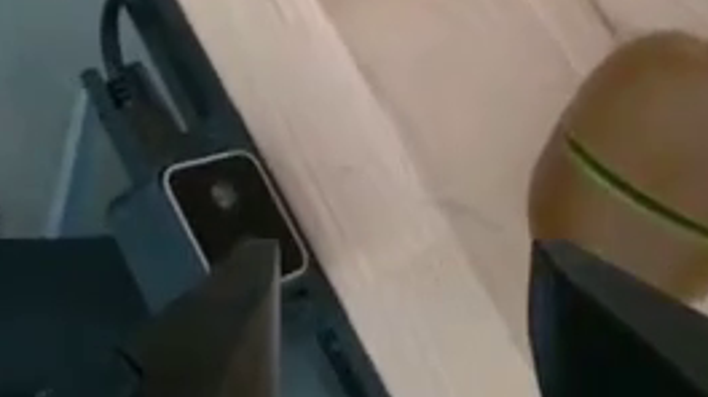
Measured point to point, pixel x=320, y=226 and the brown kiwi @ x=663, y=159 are 4.6 inches apart.
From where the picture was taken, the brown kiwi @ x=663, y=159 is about 7.5 inches away.
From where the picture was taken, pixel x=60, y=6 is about 51.9 inches away.
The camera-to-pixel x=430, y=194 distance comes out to 10.2 inches.
